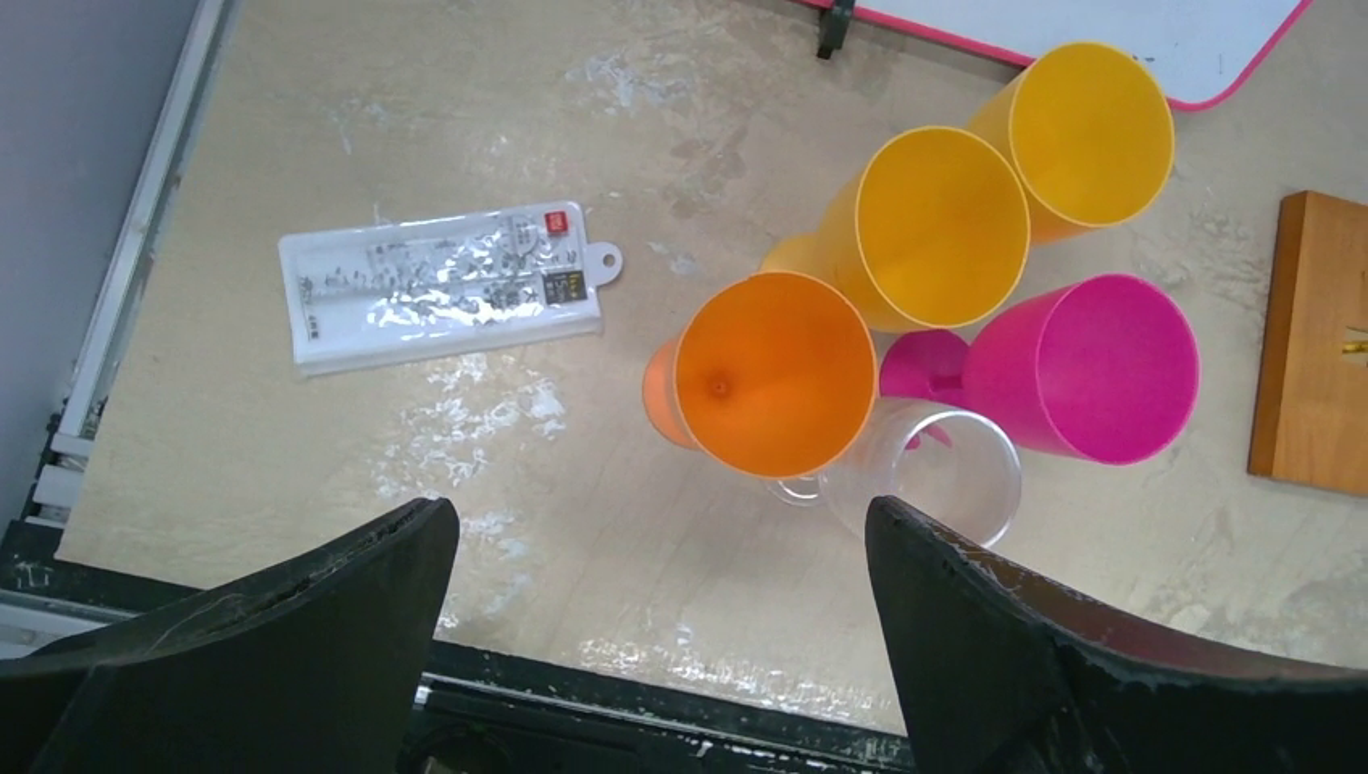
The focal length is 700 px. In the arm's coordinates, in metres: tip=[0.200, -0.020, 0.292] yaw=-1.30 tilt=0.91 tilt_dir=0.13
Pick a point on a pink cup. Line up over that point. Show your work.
Pink cup: pixel (1080, 370)
Going straight down, the gripper lands at: (598, 465)
Gap right in the picture ≈ 0.247 m
Gap up in the picture ≈ 0.052 m
Picture right, in the arm's axes = (cos(yaw), sin(yaw)) = (cos(-1.30), sin(-1.30)) = (0.267, -0.964)
Picture up, in the arm's axes = (-sin(yaw), cos(yaw)) = (0.964, 0.267)
Move = gap right * picture right + gap up * picture up = 0.247 * (0.267, -0.964) + 0.052 * (0.964, 0.267) = (0.116, -0.224) m
Target = tip + move = (0.200, -0.020) + (0.116, -0.224) = (0.316, -0.244) m
Distance to move = sqrt(0.116^2 + (-0.224)^2) = 0.252 m
Lined up to begin with (within 0.02 m)? 0.252 >= 0.02, so no
